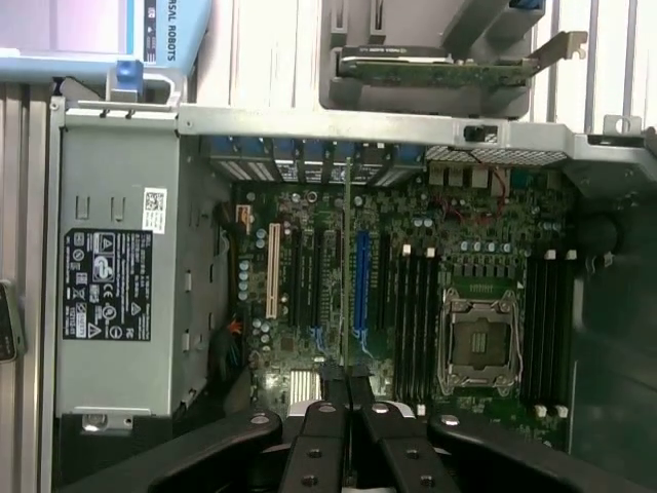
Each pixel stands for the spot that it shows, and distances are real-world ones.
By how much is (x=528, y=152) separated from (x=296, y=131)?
0.141 metres

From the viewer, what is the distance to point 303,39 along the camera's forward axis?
394mm

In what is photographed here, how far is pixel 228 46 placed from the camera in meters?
0.391

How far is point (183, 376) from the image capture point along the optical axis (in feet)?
0.832

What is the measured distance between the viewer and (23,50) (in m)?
0.357

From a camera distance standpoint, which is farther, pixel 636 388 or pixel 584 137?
pixel 636 388

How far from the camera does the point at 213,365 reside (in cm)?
30.9

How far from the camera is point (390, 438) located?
0.299 ft

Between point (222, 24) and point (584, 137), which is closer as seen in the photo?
point (584, 137)

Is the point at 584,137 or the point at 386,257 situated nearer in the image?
the point at 584,137

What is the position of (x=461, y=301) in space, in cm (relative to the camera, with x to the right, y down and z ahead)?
(12.6, 4.7, 38.0)

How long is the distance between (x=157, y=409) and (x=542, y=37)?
47.2 cm

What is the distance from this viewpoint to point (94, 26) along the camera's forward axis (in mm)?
359

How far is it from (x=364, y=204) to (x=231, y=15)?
0.227m

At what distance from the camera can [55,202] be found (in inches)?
8.90

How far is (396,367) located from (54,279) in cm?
28.4

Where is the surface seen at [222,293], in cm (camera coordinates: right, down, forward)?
(-9.2, 3.7, 35.3)

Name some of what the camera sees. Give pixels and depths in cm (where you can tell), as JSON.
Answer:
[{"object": "CPU socket", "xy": [479, 343], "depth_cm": 38.3}, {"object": "ram", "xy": [347, 266]}]
